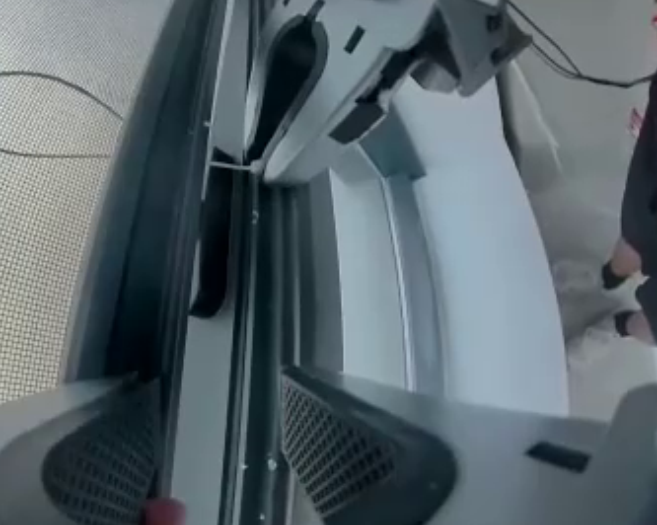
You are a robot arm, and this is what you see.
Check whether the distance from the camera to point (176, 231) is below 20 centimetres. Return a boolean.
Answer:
True
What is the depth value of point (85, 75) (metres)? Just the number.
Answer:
0.132
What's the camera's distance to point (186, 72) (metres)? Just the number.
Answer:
0.130
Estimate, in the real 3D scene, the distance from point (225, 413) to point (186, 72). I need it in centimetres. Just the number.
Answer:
18.7
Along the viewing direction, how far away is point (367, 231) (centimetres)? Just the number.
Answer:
74.3
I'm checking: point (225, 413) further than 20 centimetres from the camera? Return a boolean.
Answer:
False
